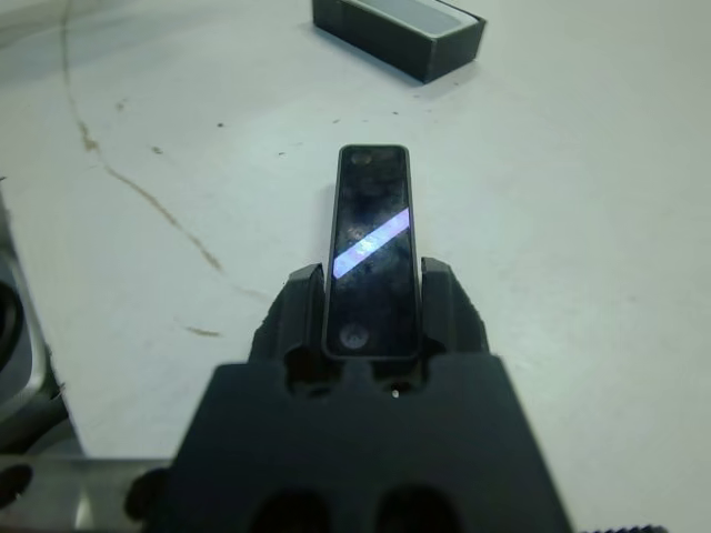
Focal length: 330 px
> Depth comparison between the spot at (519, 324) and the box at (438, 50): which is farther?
The box at (438, 50) lies farther out.
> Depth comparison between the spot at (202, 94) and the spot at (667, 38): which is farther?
The spot at (667, 38) lies farther out.
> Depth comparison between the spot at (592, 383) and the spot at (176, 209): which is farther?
The spot at (176, 209) lies farther out.
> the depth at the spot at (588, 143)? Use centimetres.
I'd estimate 16.0 centimeters.
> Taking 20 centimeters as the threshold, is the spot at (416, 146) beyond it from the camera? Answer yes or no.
no
